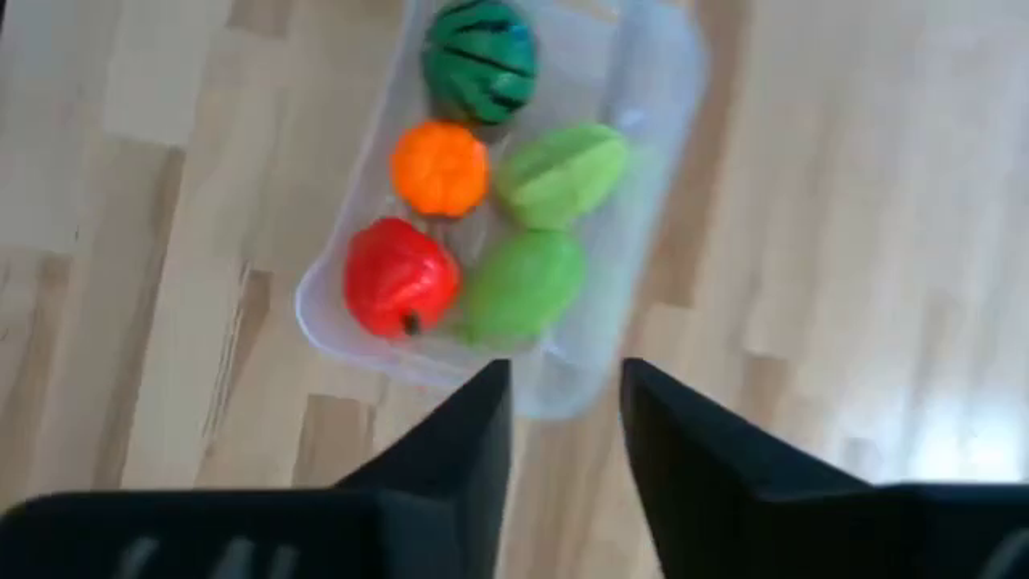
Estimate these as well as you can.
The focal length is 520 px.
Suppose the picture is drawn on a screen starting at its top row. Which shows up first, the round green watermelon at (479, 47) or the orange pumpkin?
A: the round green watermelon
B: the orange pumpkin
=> A
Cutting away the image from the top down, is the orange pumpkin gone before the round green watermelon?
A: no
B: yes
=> A
